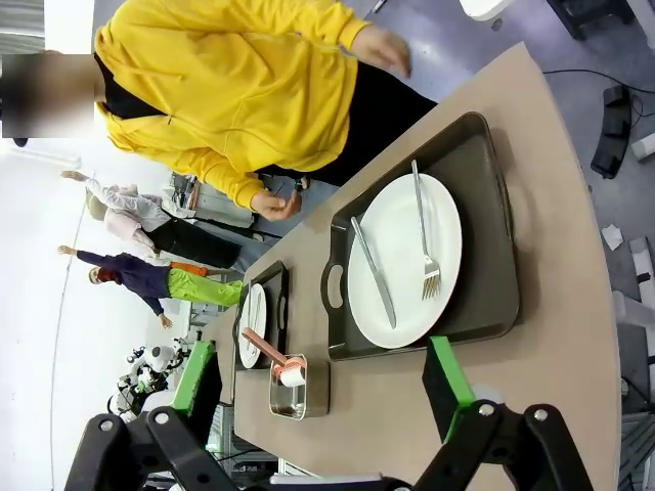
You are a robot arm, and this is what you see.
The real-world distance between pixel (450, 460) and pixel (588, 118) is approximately 141.1cm.
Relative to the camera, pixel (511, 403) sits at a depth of 33.9cm.
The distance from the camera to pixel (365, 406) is 55.8cm.
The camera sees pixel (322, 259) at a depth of 79.7cm.
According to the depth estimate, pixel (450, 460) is 7.6cm from the camera.
